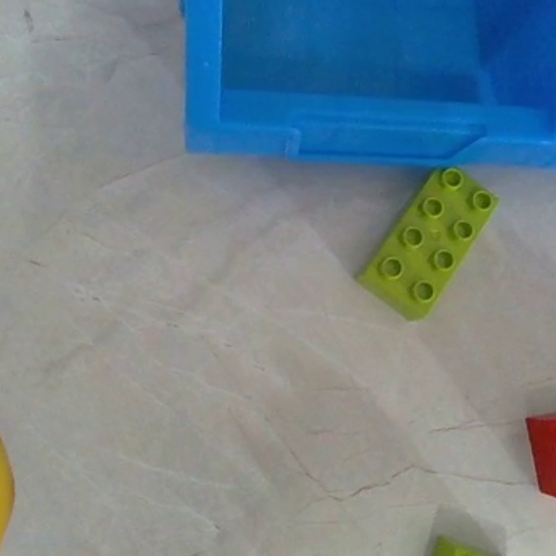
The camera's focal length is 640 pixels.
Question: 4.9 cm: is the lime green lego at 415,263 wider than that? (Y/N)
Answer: N

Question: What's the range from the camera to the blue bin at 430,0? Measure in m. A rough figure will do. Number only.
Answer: 0.31

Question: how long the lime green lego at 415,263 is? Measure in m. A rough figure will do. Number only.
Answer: 0.07

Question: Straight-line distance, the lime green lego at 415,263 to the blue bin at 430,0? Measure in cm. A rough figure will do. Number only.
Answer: 14

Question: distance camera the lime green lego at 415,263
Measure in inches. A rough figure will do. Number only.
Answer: 10

